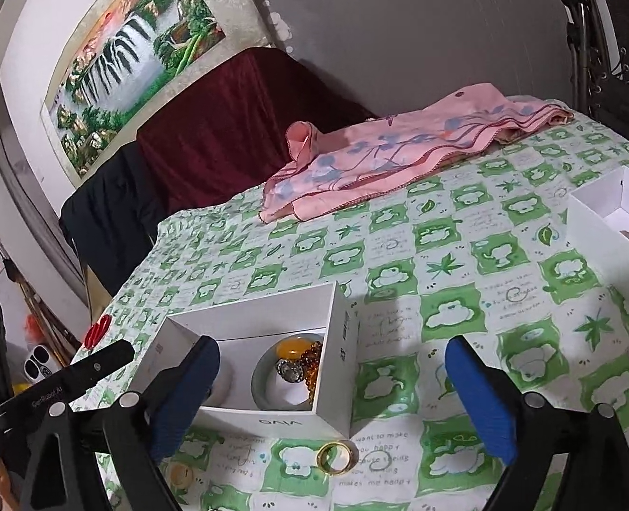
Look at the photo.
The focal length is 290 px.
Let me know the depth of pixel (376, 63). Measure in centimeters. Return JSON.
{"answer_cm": 58.7}
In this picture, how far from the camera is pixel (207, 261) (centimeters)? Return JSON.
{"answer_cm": 43.2}
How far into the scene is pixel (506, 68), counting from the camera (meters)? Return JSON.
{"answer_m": 0.488}
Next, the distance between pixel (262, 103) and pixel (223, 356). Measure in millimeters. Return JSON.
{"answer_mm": 472}
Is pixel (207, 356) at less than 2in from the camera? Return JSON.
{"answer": false}
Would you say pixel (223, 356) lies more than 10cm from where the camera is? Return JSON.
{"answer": true}
